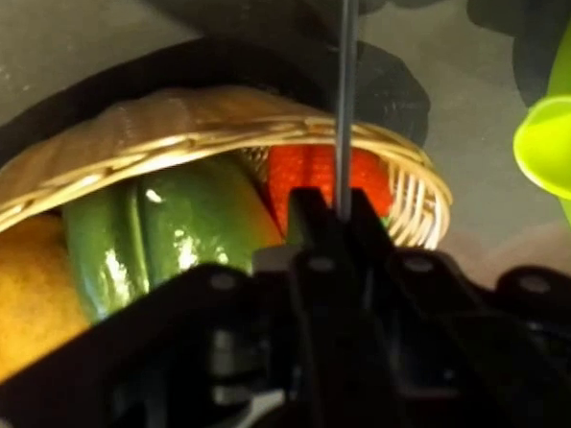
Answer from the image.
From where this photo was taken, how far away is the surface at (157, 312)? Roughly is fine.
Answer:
4 inches.
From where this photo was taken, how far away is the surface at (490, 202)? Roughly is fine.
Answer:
15 inches.
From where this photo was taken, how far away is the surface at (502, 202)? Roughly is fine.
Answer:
15 inches.
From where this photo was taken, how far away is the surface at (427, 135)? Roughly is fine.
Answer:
13 inches.
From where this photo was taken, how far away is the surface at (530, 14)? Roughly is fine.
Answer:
11 inches.
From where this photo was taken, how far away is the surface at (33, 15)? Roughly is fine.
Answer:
9 inches.
